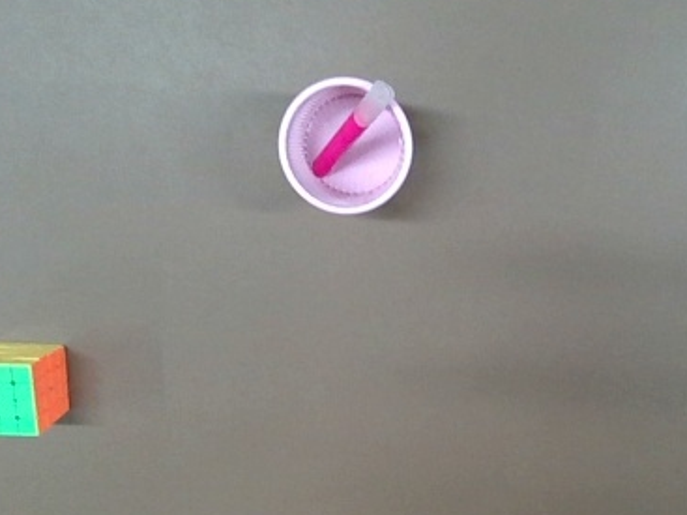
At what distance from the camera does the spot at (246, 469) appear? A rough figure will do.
26 inches
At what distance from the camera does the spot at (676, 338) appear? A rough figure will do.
24 inches
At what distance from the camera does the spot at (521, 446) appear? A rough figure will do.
25 inches
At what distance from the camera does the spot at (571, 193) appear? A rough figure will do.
23 inches
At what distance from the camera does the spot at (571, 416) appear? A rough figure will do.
25 inches
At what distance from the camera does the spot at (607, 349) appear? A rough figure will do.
24 inches
